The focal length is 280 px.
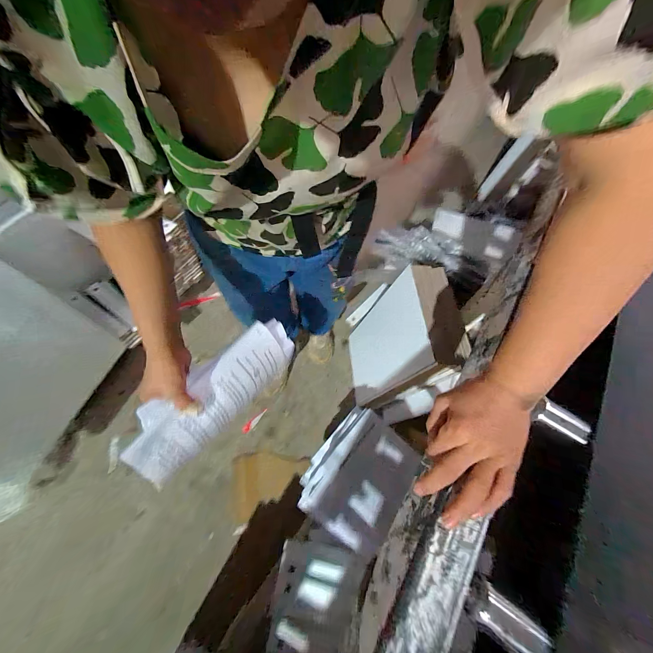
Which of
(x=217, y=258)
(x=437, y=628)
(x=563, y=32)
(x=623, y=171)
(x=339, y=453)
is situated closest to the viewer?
(x=563, y=32)

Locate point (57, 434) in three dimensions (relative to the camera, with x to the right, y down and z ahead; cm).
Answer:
(-86.0, 34.5, 87.9)

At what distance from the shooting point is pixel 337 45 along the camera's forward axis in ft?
0.50

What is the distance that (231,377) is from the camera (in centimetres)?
46.8

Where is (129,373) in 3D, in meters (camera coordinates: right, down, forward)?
(-0.815, 0.193, 1.140)

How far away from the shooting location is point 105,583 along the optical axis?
2.658 feet

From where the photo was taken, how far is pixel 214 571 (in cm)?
83.5

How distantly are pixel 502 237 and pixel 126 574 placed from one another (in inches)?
74.70

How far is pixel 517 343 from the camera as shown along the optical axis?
0.26 metres

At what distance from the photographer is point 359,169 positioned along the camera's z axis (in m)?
0.23

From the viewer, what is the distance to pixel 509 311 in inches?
15.28

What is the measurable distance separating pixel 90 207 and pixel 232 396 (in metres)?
0.32

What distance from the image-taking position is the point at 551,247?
241 millimetres

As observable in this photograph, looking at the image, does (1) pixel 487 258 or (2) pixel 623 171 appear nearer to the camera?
(2) pixel 623 171

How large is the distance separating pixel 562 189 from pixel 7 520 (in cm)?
171.9

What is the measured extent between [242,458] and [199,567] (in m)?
0.31

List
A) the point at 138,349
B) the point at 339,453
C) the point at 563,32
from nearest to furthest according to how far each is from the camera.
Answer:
the point at 563,32, the point at 339,453, the point at 138,349

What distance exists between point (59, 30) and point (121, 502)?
1197 millimetres

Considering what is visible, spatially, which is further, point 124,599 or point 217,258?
point 124,599

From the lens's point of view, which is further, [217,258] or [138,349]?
[138,349]

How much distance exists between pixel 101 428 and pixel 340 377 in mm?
921

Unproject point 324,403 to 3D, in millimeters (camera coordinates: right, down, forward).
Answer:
(-9, 310, 1109)

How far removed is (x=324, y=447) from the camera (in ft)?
2.74
